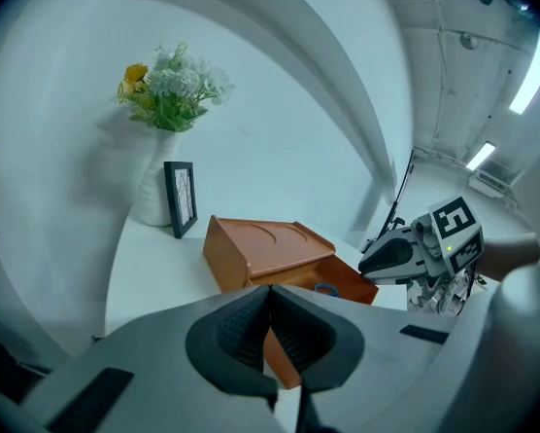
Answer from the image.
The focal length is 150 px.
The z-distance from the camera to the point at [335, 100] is 64.7 centimetres.
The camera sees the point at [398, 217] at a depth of 373.9 centimetres.
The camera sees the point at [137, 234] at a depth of 24.7 centimetres.
